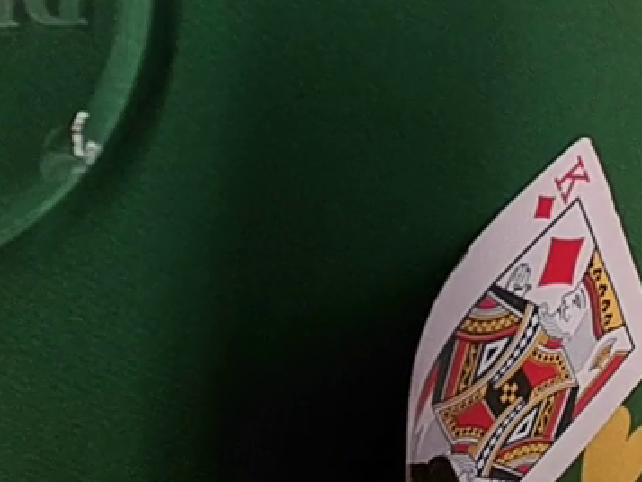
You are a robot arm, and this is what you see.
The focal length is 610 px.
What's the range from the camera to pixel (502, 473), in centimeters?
11.1

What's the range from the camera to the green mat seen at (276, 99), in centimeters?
8.2

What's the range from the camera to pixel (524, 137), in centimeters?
10.2

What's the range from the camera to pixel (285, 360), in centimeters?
8.8

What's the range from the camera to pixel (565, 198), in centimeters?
10.9

